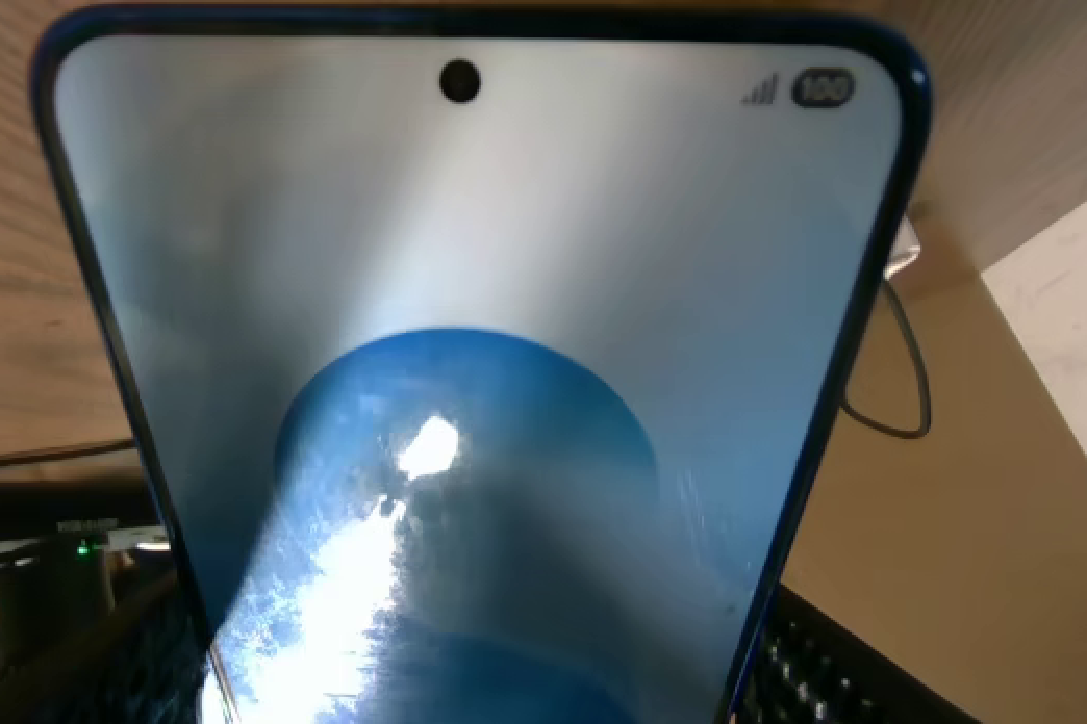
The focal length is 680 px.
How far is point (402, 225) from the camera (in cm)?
6.6
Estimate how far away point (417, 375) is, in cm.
7.3
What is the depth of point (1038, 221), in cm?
59.8
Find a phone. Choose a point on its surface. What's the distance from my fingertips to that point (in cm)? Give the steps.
Where the fingertips would meet: at (471, 614), depth ≈ 9.5 cm
Phone: at (484, 240), depth ≈ 6.6 cm
Forward = object depth - fingertip depth = 6.6 - 9.5 = -2.9 cm
Right of the fingertips ≈ 0.2 cm
Down from the fingertips ≈ -4.7 cm
Total distance = √(forward² + right² + down²) = √((-2.9)² + 0.2² + (-4.7)²) = 5.5 cm
